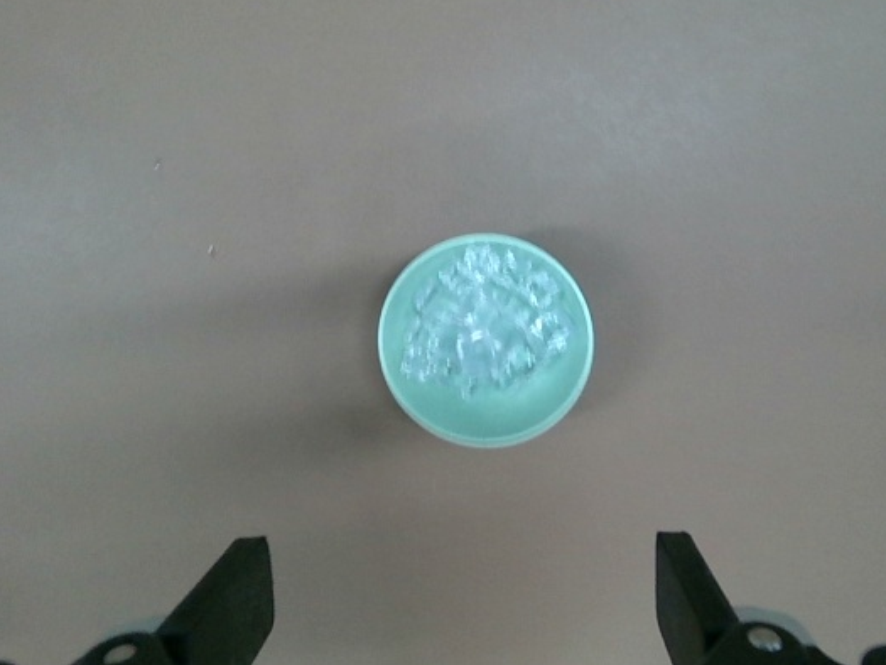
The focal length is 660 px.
Should the jaws be shifted right to match up with the smooth matt green bowl at <512, 416>?
A) No
B) Yes
Answer:
B
How far is it, along the gripper's heading, from the fingertips to the smooth matt green bowl at <512, 416>?
A) 10.4in
B) 46.9in
C) 22.0in
D) 99.7in
Answer:
A
